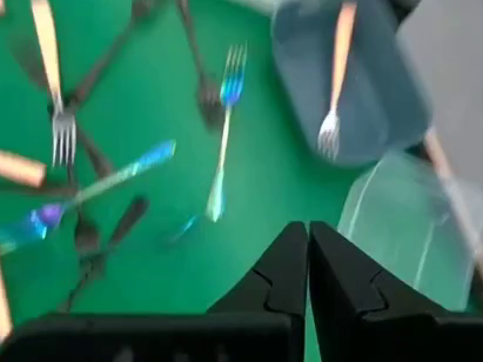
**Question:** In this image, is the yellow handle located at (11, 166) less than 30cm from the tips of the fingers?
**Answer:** No.

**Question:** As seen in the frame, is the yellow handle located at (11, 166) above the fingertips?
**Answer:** Yes.

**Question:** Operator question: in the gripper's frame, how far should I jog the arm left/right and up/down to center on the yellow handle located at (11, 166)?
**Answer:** Left 28.6cm; down 7.7cm.

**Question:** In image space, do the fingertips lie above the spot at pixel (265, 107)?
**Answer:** No.

